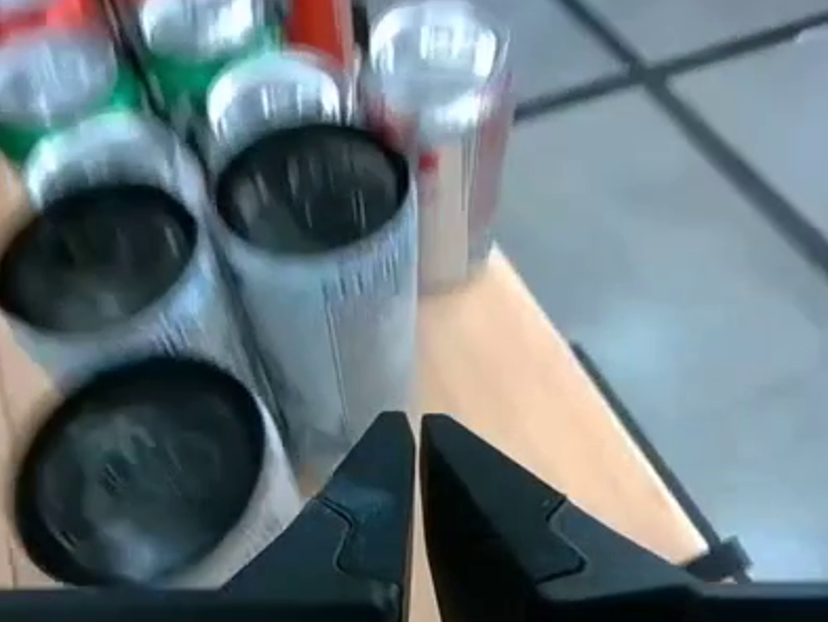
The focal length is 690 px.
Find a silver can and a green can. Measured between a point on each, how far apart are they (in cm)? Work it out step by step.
Silver can: at (317, 207), depth ≈ 17.9 cm
Green can: at (55, 81), depth ≈ 26.7 cm
Gap across the image ≈ 12.7 cm
Depth gap = 26.7 - 17.9 = 8.8 cm
Distance = √(gap across the image² + depth gap²) = √(12.7² + 8.8²) = 15.5 cm
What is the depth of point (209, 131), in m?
0.252
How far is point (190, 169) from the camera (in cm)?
24.3
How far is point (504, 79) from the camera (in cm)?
26.4
